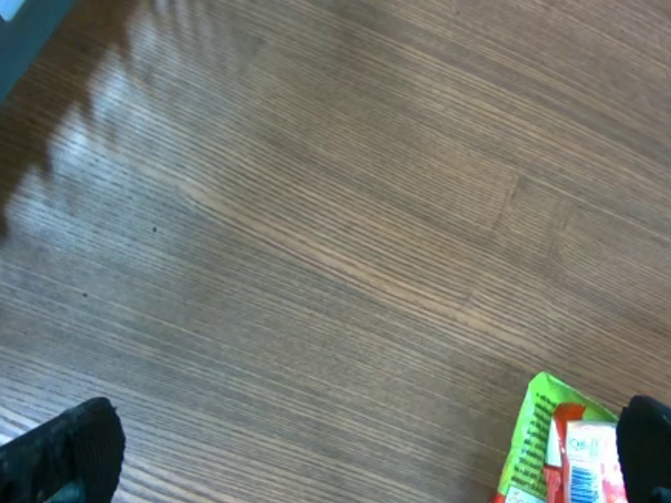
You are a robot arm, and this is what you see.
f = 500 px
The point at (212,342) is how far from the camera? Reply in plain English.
Looks like 258 mm.

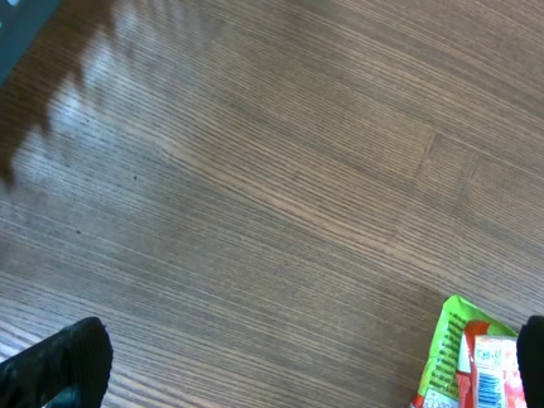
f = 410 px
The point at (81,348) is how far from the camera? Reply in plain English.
Looks like 92 mm.

